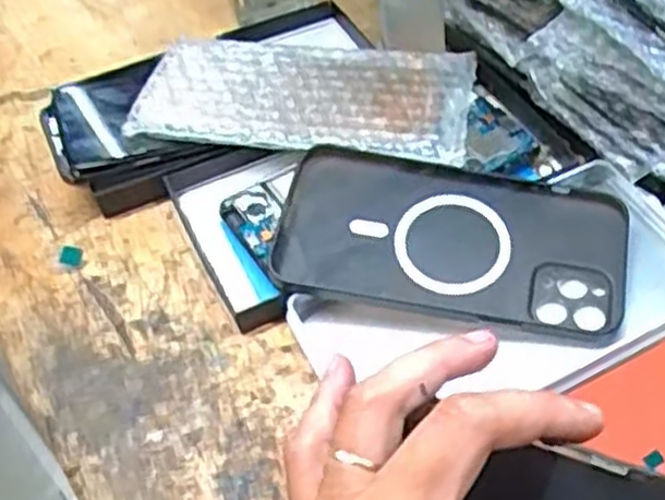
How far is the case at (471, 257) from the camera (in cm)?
39.7
